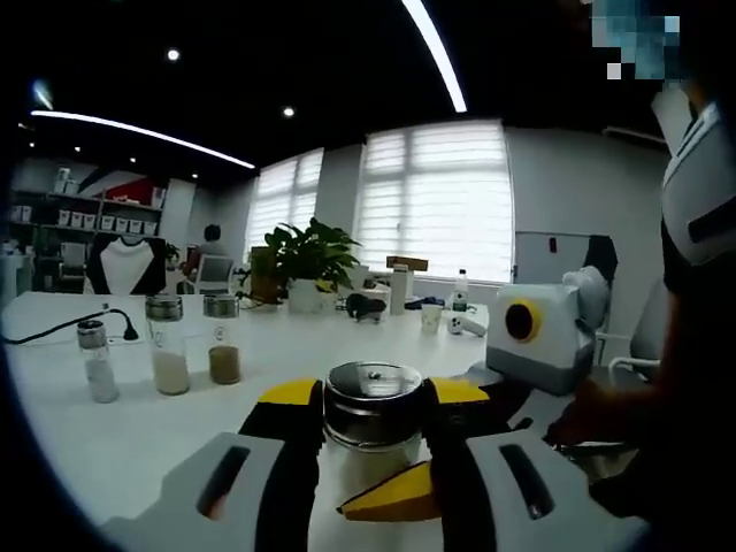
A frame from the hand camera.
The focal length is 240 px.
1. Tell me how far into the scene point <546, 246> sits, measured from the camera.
1.574 metres
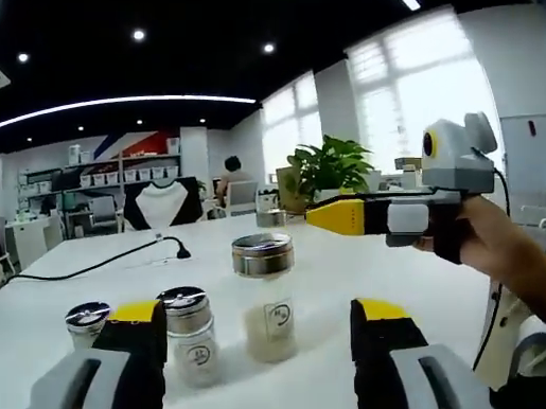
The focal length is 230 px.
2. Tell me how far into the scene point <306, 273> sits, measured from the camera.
0.404 metres
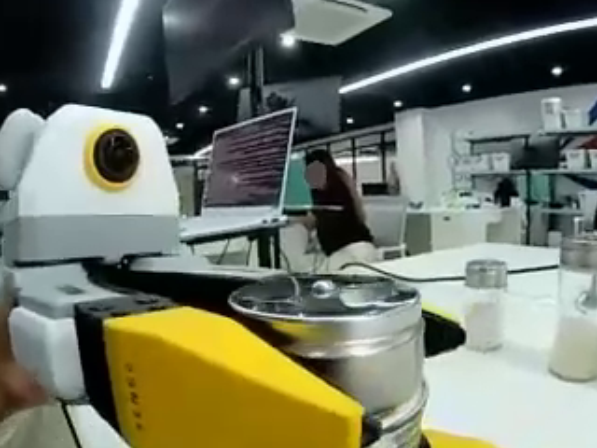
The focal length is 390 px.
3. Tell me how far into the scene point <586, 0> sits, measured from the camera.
2.599 metres
